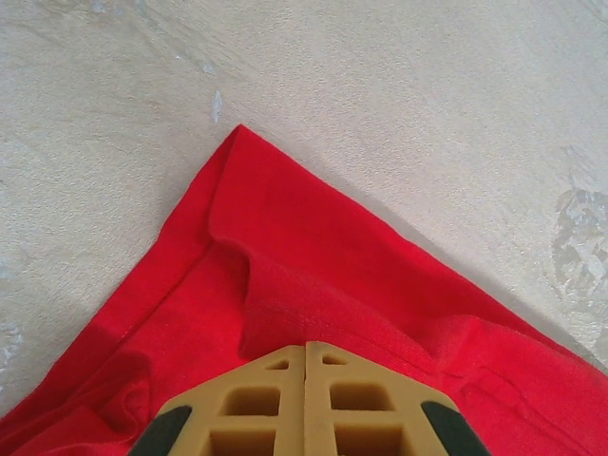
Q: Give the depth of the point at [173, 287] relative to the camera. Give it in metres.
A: 0.152 m
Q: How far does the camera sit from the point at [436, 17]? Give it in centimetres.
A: 20.5 cm
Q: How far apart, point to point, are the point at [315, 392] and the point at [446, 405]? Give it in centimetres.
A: 2.3 cm
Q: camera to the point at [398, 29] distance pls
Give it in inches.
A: 7.7 in
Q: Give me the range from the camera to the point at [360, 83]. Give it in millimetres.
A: 187 mm
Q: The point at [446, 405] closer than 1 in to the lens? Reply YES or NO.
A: NO
